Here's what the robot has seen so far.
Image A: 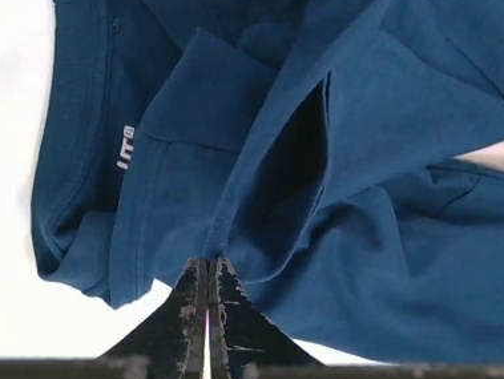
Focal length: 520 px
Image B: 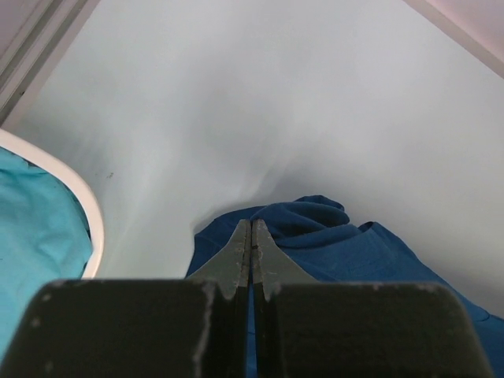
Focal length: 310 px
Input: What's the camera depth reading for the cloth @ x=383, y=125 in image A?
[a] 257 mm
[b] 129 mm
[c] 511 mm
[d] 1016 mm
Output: [a] 257 mm
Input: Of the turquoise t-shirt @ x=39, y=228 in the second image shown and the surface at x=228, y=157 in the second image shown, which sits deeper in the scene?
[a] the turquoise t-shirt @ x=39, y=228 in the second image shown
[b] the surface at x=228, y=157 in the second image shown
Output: [b] the surface at x=228, y=157 in the second image shown
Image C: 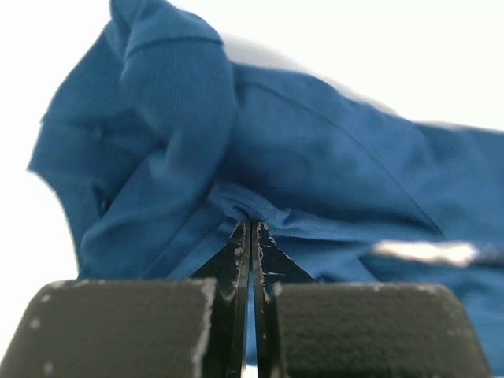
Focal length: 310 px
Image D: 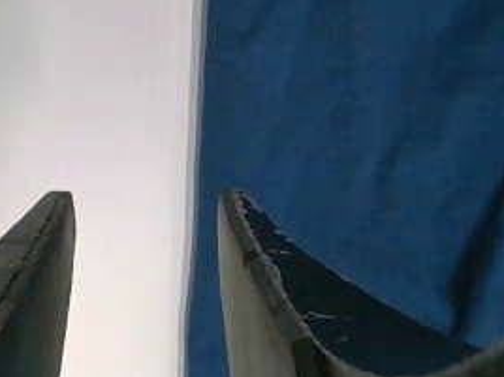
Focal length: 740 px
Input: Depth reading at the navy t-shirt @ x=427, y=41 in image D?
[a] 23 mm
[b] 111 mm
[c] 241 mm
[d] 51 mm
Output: [c] 241 mm
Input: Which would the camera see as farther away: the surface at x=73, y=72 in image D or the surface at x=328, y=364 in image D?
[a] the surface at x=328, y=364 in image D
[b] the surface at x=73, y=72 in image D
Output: [b] the surface at x=73, y=72 in image D
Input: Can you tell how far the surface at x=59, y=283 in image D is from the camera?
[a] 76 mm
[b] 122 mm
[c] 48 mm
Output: [b] 122 mm
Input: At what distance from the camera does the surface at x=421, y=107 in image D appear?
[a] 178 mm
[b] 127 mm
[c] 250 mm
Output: [c] 250 mm
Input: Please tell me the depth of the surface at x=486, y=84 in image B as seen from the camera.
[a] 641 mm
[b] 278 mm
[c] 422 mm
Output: [c] 422 mm
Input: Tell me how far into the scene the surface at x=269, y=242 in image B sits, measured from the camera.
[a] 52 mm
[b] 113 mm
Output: [b] 113 mm
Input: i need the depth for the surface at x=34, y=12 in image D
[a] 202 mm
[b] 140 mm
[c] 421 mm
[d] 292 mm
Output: [a] 202 mm
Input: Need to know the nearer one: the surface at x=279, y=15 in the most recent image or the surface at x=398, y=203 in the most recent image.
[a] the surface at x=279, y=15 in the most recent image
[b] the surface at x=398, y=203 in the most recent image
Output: [a] the surface at x=279, y=15 in the most recent image
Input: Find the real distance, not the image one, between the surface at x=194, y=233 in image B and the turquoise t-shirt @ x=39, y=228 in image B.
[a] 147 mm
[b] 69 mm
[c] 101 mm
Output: [a] 147 mm
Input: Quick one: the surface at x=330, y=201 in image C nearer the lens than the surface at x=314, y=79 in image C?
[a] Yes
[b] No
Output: [b] No
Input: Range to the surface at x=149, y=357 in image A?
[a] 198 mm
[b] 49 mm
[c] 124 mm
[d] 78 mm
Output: [d] 78 mm
